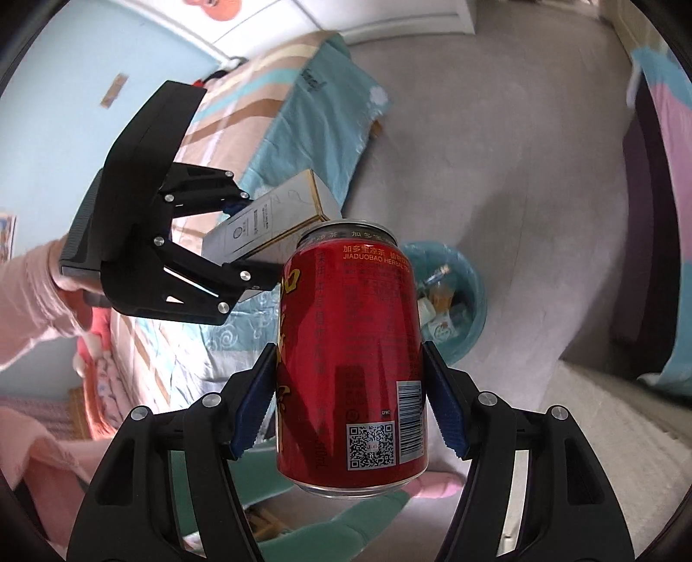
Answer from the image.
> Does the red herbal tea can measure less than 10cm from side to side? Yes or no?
Yes
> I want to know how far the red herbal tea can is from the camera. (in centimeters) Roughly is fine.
9cm
